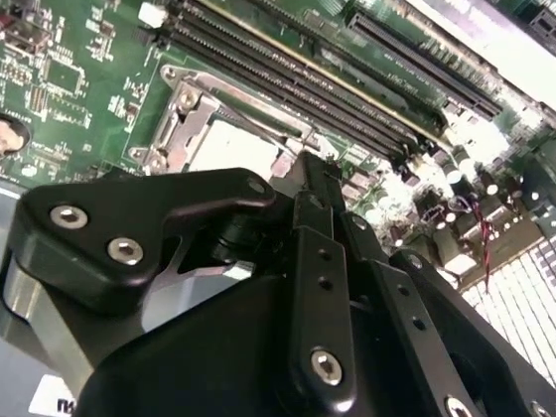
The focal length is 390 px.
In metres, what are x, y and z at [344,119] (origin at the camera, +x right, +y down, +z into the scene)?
(0.035, -0.047, 0.205)

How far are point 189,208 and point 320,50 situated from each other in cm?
10.5

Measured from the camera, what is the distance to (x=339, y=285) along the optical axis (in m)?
0.085

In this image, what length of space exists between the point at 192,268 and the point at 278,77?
115mm

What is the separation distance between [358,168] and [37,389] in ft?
0.645

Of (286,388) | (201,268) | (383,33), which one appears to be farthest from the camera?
(383,33)

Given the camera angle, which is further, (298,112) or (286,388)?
(298,112)

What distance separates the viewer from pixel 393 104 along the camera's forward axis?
0.553 ft

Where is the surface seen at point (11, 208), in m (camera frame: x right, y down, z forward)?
(-0.159, 0.000, 0.234)

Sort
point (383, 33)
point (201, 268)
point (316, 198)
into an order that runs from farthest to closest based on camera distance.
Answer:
point (383, 33) > point (316, 198) > point (201, 268)

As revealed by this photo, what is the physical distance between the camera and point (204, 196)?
9.7 cm

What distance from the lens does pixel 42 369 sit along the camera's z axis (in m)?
0.192

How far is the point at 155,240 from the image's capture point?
7.7cm

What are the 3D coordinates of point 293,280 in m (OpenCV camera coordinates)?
(0.003, 0.015, 0.081)

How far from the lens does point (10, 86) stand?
0.198 metres

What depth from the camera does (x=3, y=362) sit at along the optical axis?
0.186 metres

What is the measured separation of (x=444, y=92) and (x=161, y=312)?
0.202m

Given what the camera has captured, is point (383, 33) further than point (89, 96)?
No

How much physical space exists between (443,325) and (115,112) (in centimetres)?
18.4

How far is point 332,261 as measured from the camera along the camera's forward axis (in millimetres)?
92

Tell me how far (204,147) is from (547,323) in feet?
0.651

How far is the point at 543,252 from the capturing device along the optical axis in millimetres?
209

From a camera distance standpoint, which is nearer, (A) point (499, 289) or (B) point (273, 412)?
(B) point (273, 412)
